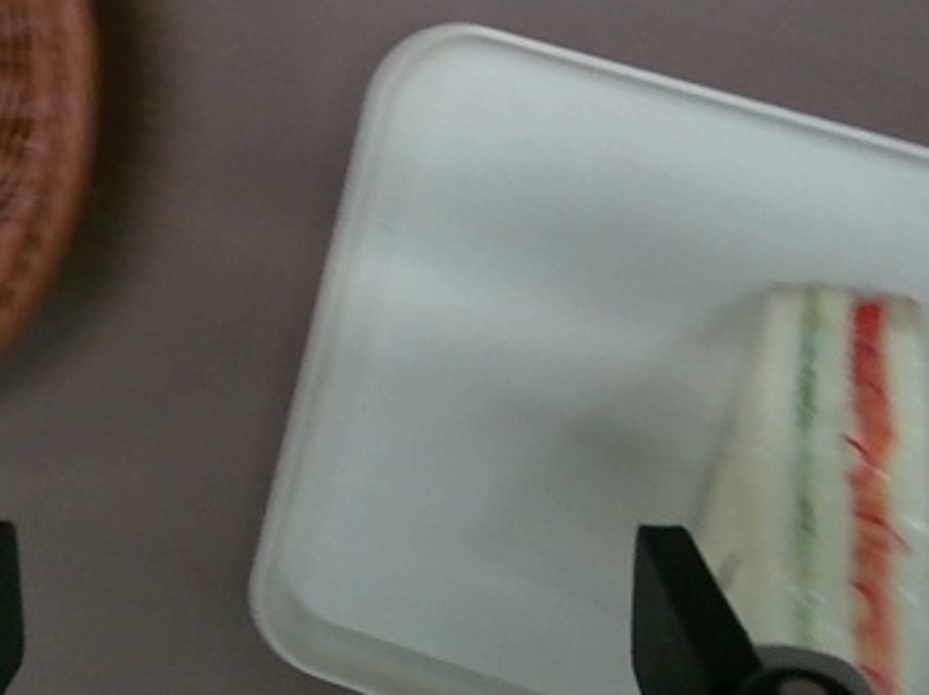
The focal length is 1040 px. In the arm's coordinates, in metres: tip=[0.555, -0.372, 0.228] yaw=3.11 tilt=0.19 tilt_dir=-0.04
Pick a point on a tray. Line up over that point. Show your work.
Tray: at (570, 229)
Where the gripper would land: (491, 249)
Offset right in the picture ≈ 0.029 m
Offset up in the picture ≈ 0.008 m
Picture right, in the arm's axes = (cos(yaw), sin(yaw)) = (cos(3.11), sin(3.11)) = (-1.000, 0.032)
Picture up, in the arm's axes = (-sin(yaw), cos(yaw)) = (-0.032, -1.000)
Move = offset right * picture right + offset up * picture up = 0.029 * (-1.000, 0.032) + 0.008 * (-0.032, -1.000) = (-0.029, -0.007) m
New position = tip + move = (0.555, -0.372) + (-0.029, -0.007) = (0.526, -0.379) m
Distance to move = sqrt((-0.029)^2 + (-0.007)^2) = 0.030 m
Lined up before the move (within 0.02 m)? 0.030 >= 0.02, so no
